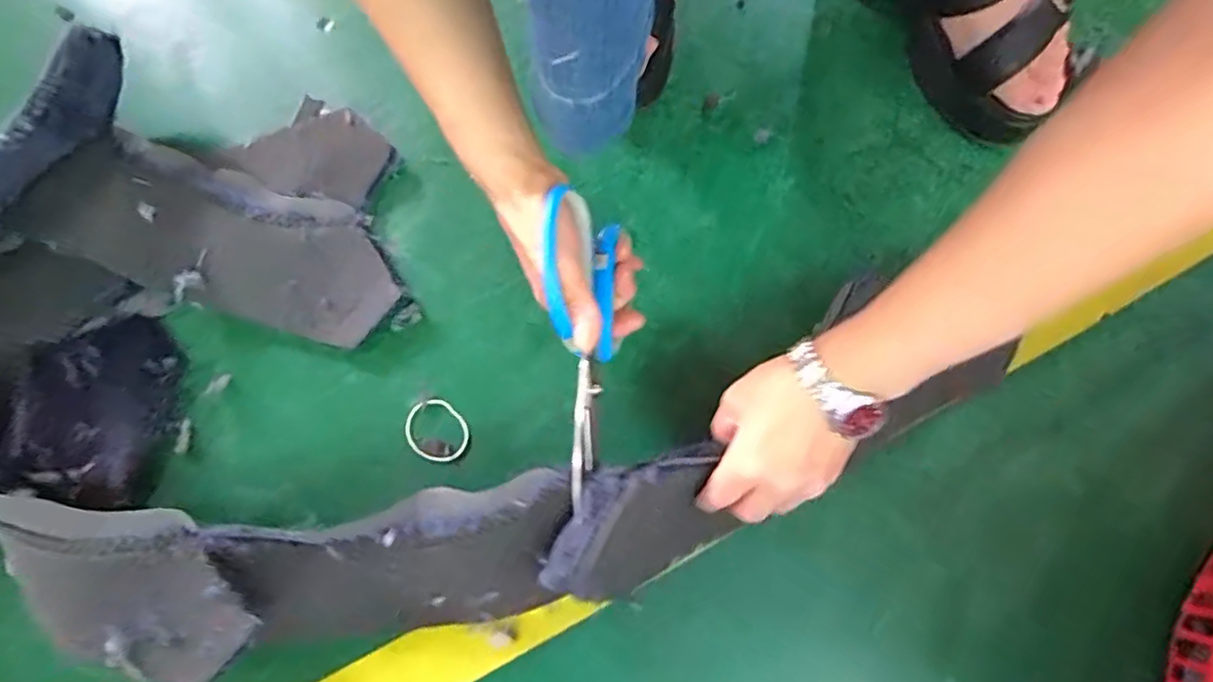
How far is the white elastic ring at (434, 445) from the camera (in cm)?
44.6
